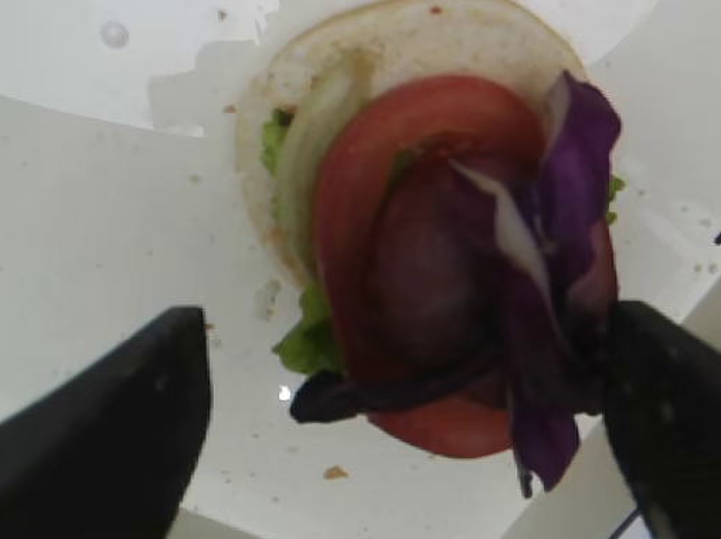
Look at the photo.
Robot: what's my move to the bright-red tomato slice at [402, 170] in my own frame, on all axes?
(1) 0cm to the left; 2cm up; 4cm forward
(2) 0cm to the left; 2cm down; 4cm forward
(1) 0cm to the left; 2cm up; 4cm forward
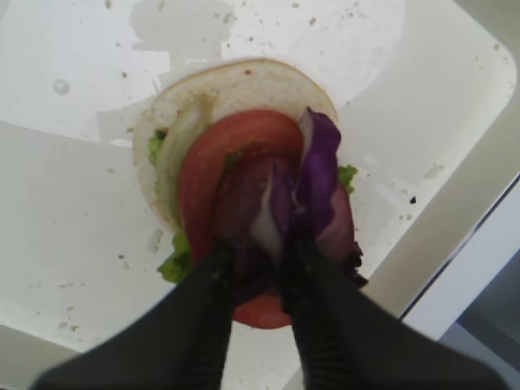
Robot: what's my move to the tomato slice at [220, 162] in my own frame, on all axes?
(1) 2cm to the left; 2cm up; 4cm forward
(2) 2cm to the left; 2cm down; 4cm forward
(1) 2cm to the left; 2cm up; 4cm forward
